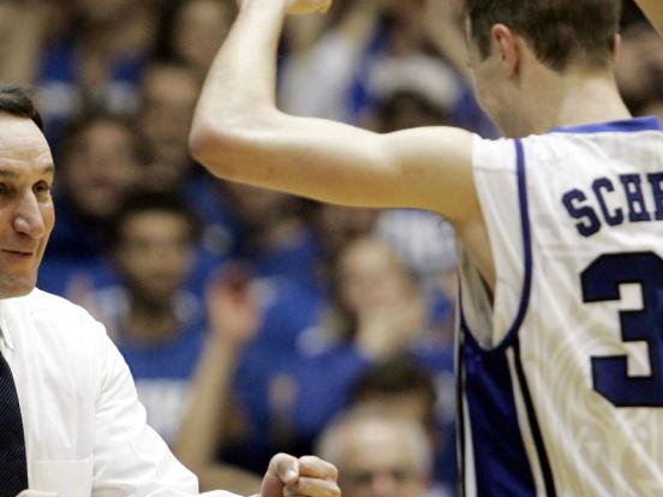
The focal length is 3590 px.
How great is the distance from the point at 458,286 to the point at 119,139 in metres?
8.95

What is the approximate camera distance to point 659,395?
23.5ft

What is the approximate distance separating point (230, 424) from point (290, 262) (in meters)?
1.88

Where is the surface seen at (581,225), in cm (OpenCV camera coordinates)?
(50, -5, 723)

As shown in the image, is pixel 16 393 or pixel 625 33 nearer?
pixel 16 393

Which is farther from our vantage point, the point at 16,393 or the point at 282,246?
the point at 282,246

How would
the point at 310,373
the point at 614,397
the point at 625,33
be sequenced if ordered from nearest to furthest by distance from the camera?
the point at 614,397, the point at 310,373, the point at 625,33

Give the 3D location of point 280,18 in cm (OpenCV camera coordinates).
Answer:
(-11, -48, 754)

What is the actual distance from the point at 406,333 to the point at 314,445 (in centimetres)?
86

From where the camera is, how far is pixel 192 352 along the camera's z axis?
1537cm

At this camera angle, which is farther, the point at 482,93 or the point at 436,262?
the point at 436,262

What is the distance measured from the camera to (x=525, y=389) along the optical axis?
721 cm

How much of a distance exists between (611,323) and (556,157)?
0.39m

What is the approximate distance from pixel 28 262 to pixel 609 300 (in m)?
1.33

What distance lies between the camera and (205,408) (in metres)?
14.8

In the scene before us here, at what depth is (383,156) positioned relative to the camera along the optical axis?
7112 mm

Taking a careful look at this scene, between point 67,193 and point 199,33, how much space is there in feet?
6.39

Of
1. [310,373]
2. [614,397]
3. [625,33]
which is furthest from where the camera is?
[625,33]

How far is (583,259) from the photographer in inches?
284

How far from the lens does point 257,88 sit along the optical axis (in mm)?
7235

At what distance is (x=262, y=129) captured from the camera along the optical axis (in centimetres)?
711

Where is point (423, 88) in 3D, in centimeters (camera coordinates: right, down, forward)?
(46, -80, 1790)

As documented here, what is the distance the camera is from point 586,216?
7242 millimetres
